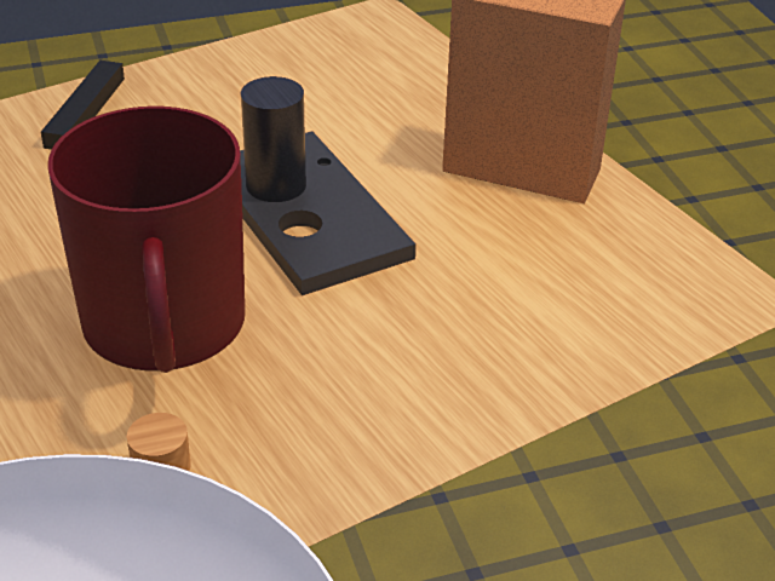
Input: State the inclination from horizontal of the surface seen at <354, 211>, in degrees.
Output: about 0 degrees
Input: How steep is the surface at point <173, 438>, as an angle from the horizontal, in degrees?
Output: about 0 degrees
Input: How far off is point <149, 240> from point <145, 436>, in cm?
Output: about 9.4 cm
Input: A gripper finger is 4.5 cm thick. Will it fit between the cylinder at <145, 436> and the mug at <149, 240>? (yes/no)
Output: no
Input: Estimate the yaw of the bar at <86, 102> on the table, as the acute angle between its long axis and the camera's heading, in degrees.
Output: about 12 degrees
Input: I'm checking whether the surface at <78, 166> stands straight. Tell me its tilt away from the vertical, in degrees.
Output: about 1 degree
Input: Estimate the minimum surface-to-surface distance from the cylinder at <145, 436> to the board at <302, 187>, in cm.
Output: about 13.2 cm
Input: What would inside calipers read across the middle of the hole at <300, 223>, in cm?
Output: about 2.6 cm
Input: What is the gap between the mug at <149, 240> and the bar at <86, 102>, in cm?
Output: about 13.8 cm
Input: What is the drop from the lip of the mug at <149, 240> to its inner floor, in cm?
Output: about 10.2 cm
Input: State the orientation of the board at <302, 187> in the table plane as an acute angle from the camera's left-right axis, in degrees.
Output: about 61 degrees
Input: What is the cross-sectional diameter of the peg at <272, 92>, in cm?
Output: about 3.7 cm
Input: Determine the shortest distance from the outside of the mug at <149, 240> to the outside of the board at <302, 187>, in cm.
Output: about 3.0 cm
